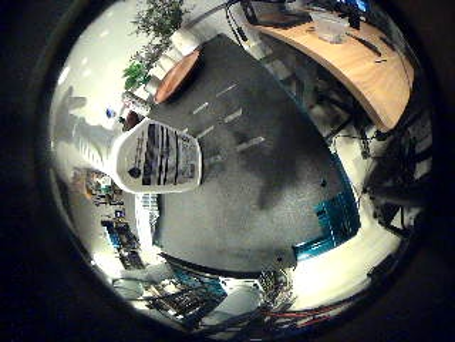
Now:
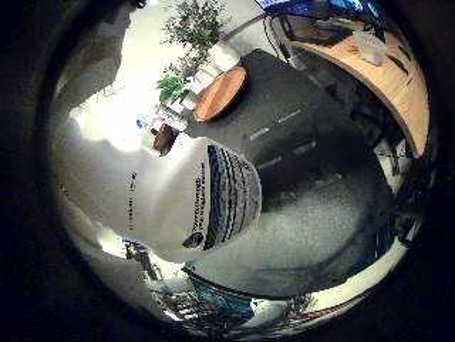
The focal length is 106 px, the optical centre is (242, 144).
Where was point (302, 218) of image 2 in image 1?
[229, 179]
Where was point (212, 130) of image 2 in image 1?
[168, 109]
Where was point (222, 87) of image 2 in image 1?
[178, 70]
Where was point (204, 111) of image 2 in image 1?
[161, 94]
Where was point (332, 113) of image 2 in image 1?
[263, 84]
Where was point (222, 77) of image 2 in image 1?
[181, 61]
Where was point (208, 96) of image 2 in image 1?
[167, 79]
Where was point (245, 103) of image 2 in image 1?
[195, 83]
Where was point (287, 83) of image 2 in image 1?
[233, 62]
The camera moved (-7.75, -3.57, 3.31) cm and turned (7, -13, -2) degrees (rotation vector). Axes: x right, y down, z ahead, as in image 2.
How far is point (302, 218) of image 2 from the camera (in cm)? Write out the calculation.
Same point in image 1: (229, 179)
Lens distortion: too large to triangulate
Depth ≈ 12.9 cm
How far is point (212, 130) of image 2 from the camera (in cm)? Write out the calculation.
Same point in image 1: (168, 109)
Lens distortion: too large to triangulate
Depth ≈ 35.3 cm
